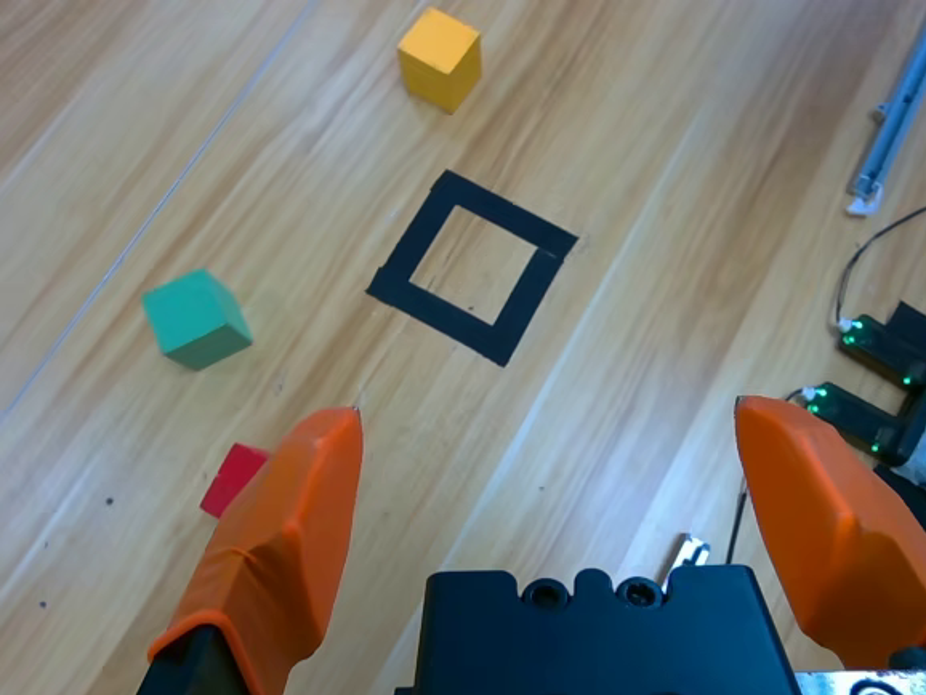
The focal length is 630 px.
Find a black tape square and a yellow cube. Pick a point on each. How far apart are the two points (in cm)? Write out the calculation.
Black tape square: at (393, 287), depth ≈ 40.8 cm
Yellow cube: at (439, 52), depth ≈ 40.2 cm
Offset across the image ≈ 15.4 cm
Depth offset = 40.8 - 40.2 = 0.6 cm
Distance = √(offset across the image² + depth offset²) = √(15.4² + 0.6²) = 15.4 cm
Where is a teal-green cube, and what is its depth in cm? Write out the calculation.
Location: (194, 313)
Edges: (177, 278), (215, 361)
Span in the image = √((215 - 177)² + (361 - 278)²) = 91 px
Actual span ≈ 5.4 cm
Distance from the camera = focal length × actual span / span in the image = 630 × 5.4 / 91 = 37.4 cm
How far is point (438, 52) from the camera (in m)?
0.40
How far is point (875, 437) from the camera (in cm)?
37.7
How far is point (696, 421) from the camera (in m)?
0.39
